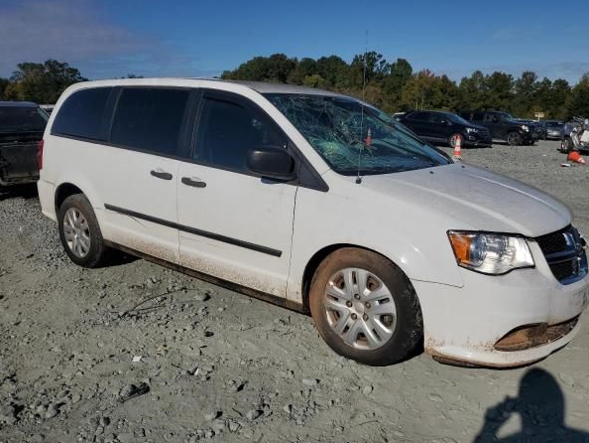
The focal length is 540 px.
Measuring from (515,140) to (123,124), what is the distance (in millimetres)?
24413

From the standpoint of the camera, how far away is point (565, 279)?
316 centimetres

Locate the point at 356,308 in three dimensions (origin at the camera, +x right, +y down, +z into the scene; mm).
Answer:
(387, 541, 3340)

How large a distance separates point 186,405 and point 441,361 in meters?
1.48

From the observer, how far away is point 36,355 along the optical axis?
357 cm

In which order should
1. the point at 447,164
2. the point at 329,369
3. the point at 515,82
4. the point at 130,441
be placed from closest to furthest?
the point at 130,441
the point at 329,369
the point at 447,164
the point at 515,82

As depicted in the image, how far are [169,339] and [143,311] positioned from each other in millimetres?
591

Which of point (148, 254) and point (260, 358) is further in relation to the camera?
point (148, 254)

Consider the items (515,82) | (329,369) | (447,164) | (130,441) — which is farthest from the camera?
(515,82)

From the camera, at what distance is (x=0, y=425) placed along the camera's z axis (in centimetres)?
280

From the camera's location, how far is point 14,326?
4.03m

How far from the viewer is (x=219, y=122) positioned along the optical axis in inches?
160

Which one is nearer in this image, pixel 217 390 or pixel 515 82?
pixel 217 390

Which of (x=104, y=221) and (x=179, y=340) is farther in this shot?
(x=104, y=221)

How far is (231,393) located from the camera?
3.11 meters

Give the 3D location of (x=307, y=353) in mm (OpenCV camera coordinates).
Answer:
(90, 885, 3614)

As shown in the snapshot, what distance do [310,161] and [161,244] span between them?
1.60 meters

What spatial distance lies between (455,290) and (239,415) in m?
1.36

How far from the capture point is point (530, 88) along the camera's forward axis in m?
78.3

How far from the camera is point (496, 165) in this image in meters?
15.5

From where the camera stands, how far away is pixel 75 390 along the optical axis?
312 cm

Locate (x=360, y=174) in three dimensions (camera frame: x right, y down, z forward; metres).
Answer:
(0.43, -0.31, 3.50)

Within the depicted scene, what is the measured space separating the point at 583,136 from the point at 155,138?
61.3 feet
